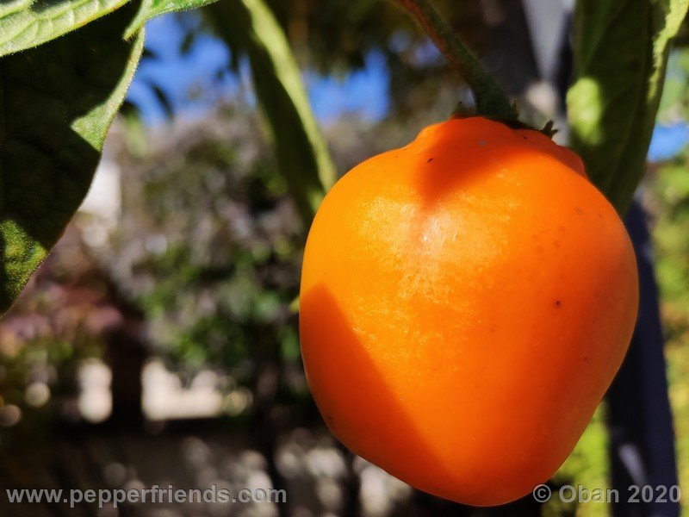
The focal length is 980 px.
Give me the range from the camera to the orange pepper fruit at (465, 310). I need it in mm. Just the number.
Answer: 113
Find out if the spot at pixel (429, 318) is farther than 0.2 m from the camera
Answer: no
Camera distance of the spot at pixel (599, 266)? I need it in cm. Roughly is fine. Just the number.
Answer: 12
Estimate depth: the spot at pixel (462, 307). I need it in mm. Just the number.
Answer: 112
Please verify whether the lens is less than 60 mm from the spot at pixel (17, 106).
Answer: no
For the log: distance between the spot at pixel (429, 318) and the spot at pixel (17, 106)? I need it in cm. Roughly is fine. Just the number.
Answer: 6
